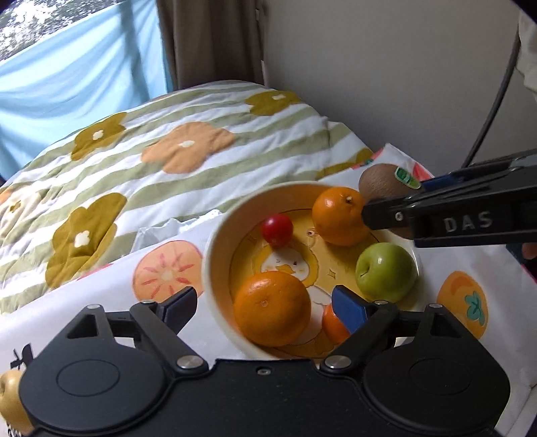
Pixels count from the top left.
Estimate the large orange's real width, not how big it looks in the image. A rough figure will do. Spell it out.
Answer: two inches
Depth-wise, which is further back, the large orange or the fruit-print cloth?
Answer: the fruit-print cloth
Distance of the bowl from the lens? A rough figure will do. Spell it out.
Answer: nine inches
